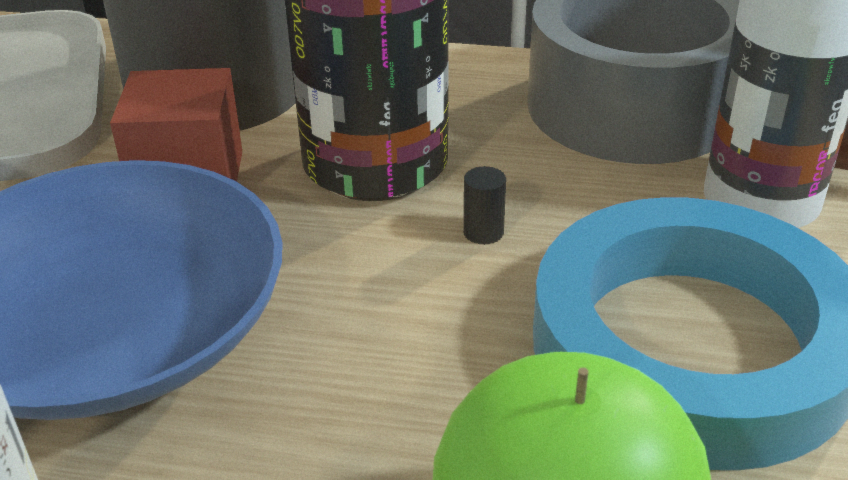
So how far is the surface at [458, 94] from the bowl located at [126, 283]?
195 mm

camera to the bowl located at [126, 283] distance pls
379 mm

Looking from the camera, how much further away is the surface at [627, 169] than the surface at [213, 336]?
90 mm

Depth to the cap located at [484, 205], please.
389 mm

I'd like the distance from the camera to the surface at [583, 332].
325 mm

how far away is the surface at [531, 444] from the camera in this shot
237 mm

